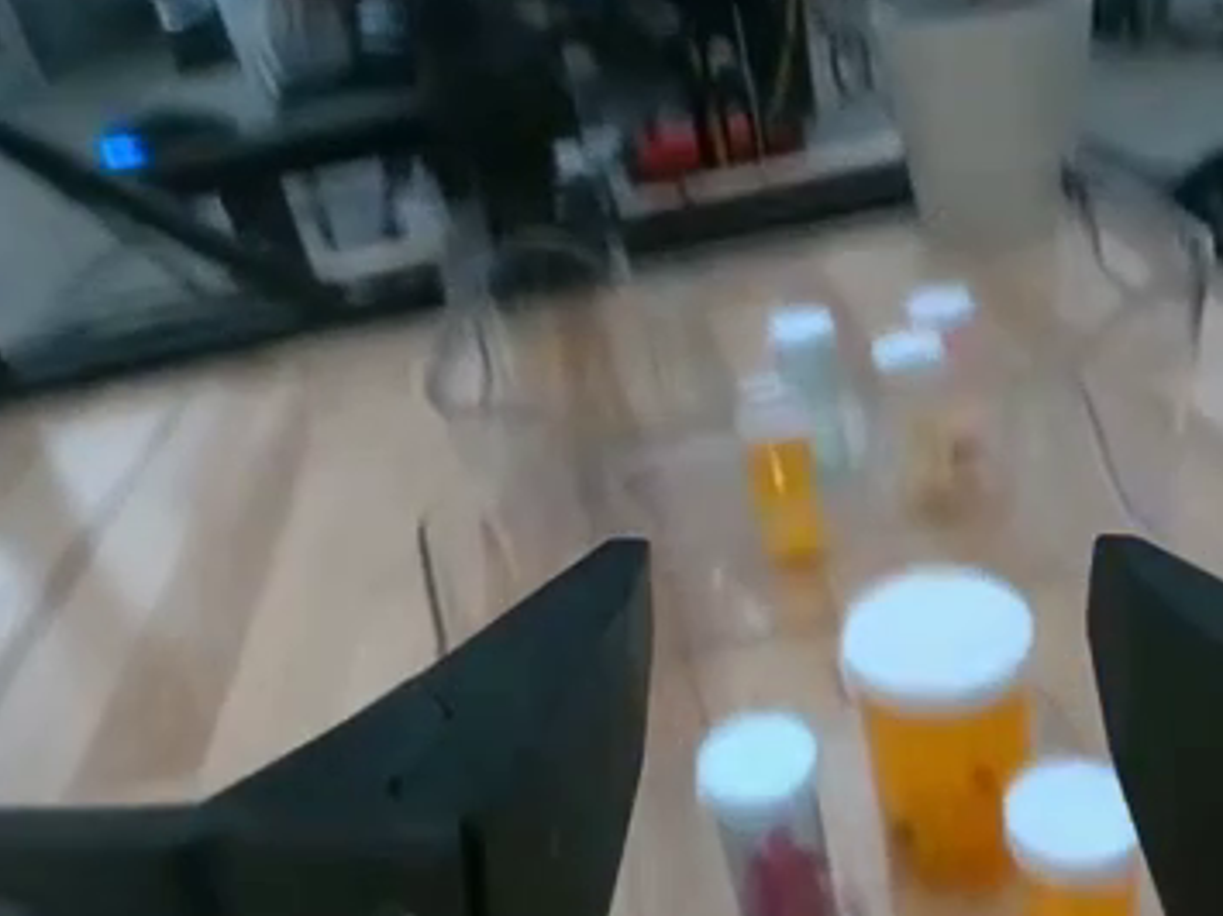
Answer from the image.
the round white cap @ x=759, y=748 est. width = 2.6 centimeters
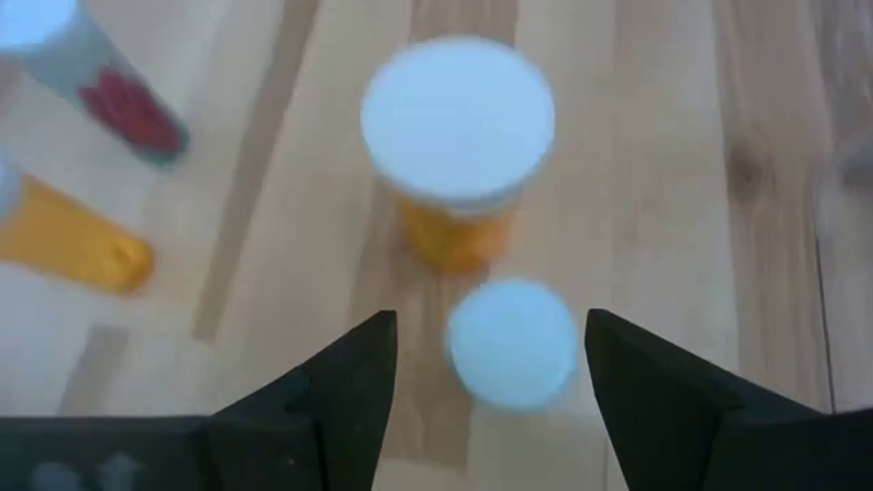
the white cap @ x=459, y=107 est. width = 4.4 centimeters
